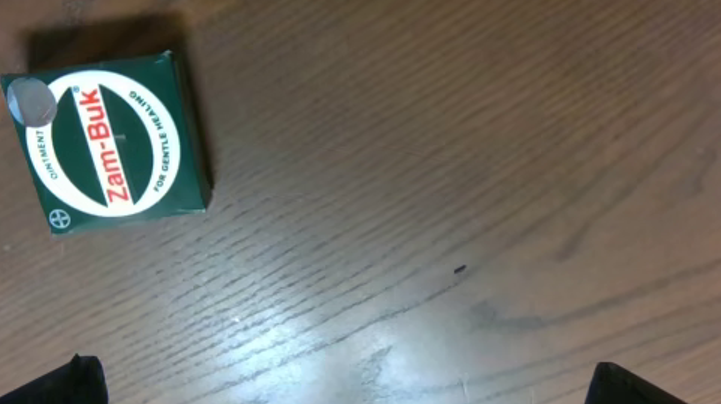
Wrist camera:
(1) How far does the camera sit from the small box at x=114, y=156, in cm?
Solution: I'd say 18.3 cm.
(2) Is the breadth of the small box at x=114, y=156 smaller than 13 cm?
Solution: Yep
